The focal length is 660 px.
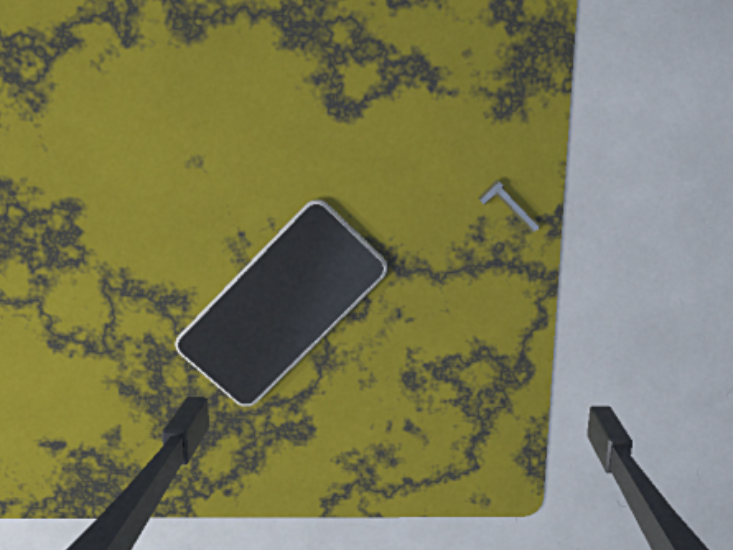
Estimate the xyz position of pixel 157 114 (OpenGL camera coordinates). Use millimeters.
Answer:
(-129, 99, -418)

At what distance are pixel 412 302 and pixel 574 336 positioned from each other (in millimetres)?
113

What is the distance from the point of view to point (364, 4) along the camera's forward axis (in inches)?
15.64

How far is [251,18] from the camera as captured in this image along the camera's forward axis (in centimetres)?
40.3

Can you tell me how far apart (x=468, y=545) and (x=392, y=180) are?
0.273 metres

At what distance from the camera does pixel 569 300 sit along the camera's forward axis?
435 mm

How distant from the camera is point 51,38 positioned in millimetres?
411

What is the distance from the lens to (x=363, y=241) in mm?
423

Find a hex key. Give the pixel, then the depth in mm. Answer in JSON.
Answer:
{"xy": [509, 203], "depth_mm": 415}

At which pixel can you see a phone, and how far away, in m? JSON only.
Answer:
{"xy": [282, 303], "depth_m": 0.434}

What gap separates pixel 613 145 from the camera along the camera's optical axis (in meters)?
0.411

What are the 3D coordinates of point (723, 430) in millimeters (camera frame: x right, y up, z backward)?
(255, -111, -452)

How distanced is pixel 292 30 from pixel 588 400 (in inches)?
12.34

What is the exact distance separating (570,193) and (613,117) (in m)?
0.054

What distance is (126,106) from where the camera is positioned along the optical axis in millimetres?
418

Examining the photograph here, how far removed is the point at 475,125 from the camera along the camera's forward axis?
1.347 ft
